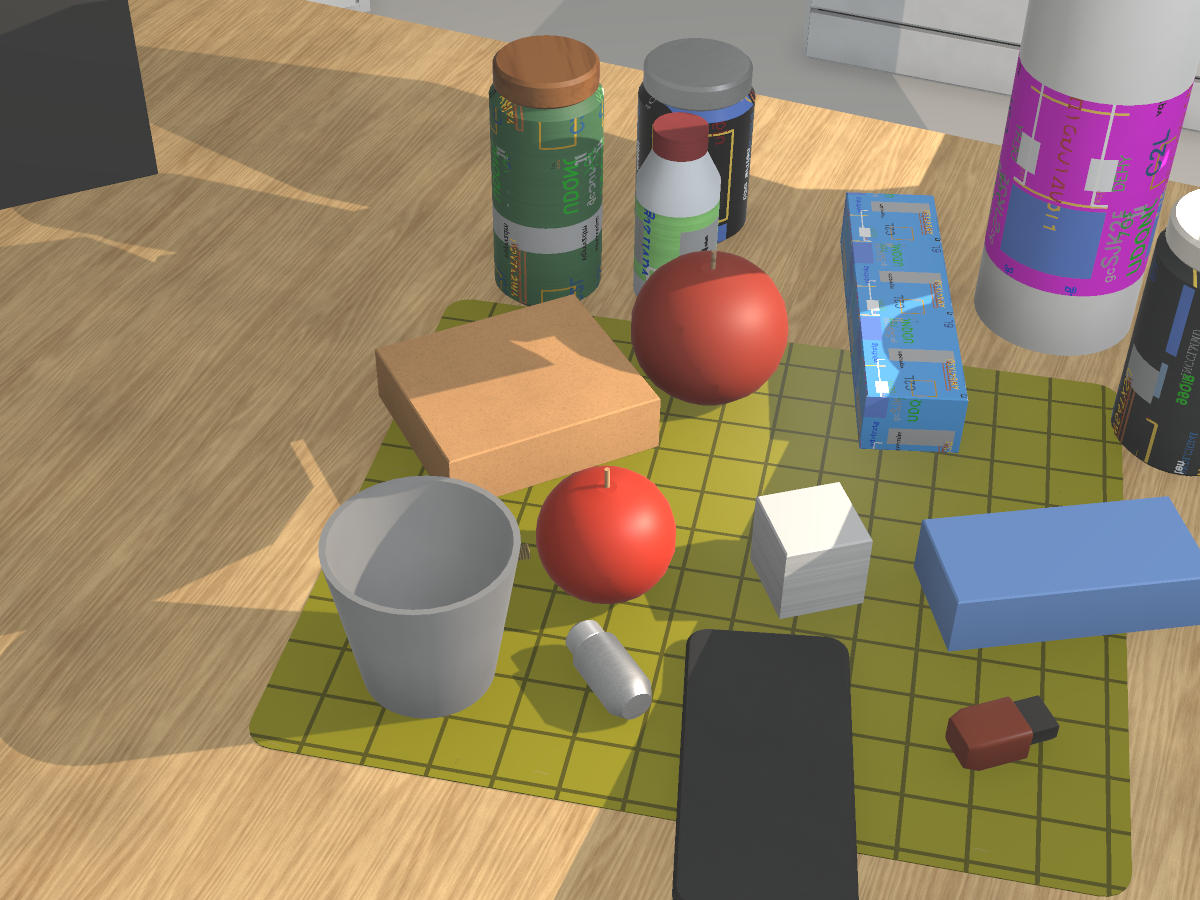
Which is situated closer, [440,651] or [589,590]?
[440,651]

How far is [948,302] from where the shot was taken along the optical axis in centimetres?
93.8

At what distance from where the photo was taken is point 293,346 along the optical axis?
96.2 cm

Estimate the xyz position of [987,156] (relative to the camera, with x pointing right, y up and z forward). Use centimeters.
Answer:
(24.8, 18.8, 112.2)

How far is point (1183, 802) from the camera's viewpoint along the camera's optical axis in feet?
2.399

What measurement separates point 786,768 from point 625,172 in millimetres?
486

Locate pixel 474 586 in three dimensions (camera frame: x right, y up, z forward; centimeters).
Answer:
(-5.6, -6.1, 78.2)

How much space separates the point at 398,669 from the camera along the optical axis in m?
0.732

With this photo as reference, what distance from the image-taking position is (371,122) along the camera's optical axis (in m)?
1.146

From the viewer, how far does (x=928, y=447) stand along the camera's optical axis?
897mm

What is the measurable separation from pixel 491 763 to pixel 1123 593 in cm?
29.1

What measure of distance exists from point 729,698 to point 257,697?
0.677ft

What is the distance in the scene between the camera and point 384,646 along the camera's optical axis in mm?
721

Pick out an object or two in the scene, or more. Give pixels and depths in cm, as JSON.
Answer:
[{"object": "cube", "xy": [810, 550], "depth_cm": 78.3}, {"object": "plug", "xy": [999, 731], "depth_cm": 73.5}]

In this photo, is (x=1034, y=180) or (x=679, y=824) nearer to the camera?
(x=679, y=824)

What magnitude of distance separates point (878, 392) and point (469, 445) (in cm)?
20.7

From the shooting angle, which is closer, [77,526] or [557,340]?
[77,526]

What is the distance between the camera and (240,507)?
2.828ft
